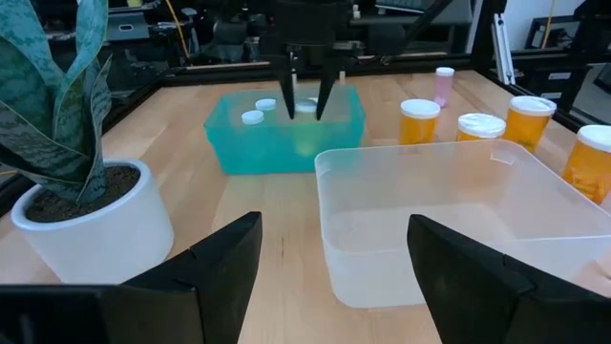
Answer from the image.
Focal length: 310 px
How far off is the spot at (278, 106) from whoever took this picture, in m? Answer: 0.438m
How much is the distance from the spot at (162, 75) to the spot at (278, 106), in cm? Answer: 47.4cm
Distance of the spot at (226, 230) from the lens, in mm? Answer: 89mm
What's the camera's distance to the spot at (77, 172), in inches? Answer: 8.8in
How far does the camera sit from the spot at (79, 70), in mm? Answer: 192mm
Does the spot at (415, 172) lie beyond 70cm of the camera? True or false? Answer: False
